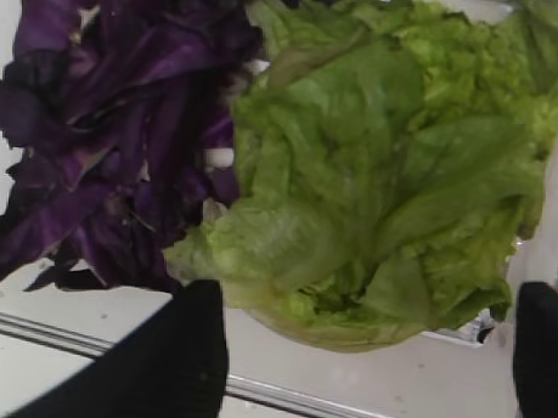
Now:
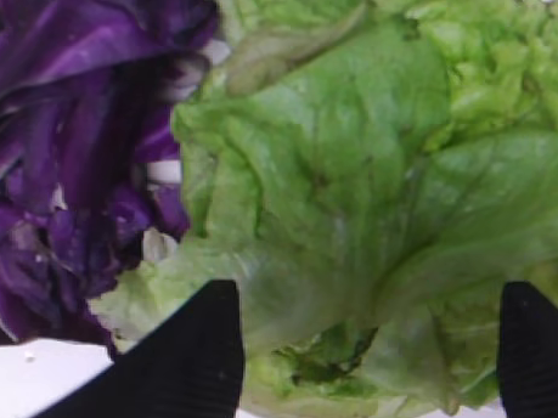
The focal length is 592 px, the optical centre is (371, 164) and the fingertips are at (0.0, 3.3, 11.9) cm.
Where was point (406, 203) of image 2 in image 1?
[395, 167]
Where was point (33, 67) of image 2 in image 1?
[137, 73]
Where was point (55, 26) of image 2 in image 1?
[151, 45]
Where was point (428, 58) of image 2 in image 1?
[407, 63]
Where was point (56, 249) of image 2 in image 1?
[140, 212]
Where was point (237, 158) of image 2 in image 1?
[277, 132]
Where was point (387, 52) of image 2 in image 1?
[378, 58]
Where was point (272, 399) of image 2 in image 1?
[299, 326]
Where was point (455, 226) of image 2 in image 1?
[430, 185]
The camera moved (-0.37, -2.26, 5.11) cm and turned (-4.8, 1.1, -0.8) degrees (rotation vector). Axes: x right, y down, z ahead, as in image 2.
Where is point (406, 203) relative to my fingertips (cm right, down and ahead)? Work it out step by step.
Same point in image 1: (395, 167)
Lens distortion: small
Corrected for the turn = (395, 167) rotated by (4.8, -1.1, 0.8) degrees = (384, 118)
Shift in y = 118 - 203 = -85 px
Pixels from centre = 118 - 164 = -46 px
Depth = (focal length · move down - pixels from centre · move ahead) / shift = (592 · (-2.26) - (-46) · 5.11) / (-85) = (-1337.92 - (-235.06)) / (-85) = -1102.86 / (-85) = 13.0 cm
Right of the camera = (x - centre x) · depth / focal length = (406 - 371) · 13.0 / 592 = 0.8 cm
Down from the camera = (y - centre y) · depth / focal length = (203 - 164) · 13.0 / 592 = 0.9 cm
From the fingertips = (right, down, depth) - fingertips = (0.8, 0.9, 13.0) - (0.0, 3.3, 11.9) = (0.8, -2.4, 1.1) cm
Between the fingers? no
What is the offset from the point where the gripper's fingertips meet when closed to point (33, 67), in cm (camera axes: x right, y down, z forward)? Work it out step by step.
Same point in image 1: (137, 73)
Lens distortion: small
Corrected for the turn = (137, 73) rotated by (4.8, -1.1, 0.8) degrees = (121, 17)
Shift in x = 121 - 33 = 88 px
Pixels from centre = 121 - 371 = -250 px
Depth = (focal length · move right - pixels from centre · move ahead) / shift = (592 · (-0.37) - (-250) · 5.11) / 88 = (-219.04 - (-1277.5)) / 88 = 1058.46 / 88 = 12.0 cm
Right of the camera = (x - centre x) · depth / focal length = (33 - 371) · 12.0 / 592 = -6.9 cm
Down from the camera = (y - centre y) · depth / focal length = (67 - 164) · 12.0 / 592 = -2.0 cm
From the fingertips = (right, down, depth) - fingertips = (-6.9, -2.0, 12.0) - (0.0, 3.3, 11.9) = (-6.9, -5.3, 0.1) cm
Between the fingers? no
